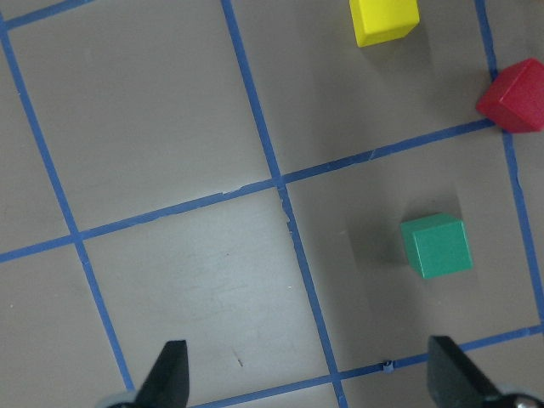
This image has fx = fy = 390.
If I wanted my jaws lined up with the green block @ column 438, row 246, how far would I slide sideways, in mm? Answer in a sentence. The left-right offset of the green block @ column 438, row 246 with respect to the end effector is 143 millimeters right.
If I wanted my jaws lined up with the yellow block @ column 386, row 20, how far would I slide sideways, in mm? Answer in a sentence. The left-right offset of the yellow block @ column 386, row 20 with respect to the end effector is 86 millimeters right.
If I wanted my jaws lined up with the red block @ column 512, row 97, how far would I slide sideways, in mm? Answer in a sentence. The left-right offset of the red block @ column 512, row 97 with respect to the end effector is 202 millimeters right.
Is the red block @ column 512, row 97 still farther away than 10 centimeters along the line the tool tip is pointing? Yes
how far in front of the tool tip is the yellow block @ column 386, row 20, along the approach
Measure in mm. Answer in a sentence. The yellow block @ column 386, row 20 lies ahead of the gripper tips, along the gripper axis, by 215 millimeters.
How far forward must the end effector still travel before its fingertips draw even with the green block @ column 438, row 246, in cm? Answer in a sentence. The fingertips would draw even with the green block @ column 438, row 246 after a forward move of 22.0 centimeters.
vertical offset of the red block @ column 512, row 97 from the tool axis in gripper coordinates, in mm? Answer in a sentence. For the arm to point straight at the red block @ column 512, row 97, its up/down shift in the gripper's own frame is 132 millimeters up.
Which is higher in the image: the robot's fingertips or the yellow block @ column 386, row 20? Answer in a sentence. In the image, the yellow block @ column 386, row 20 appears higher than the robot's fingertips.
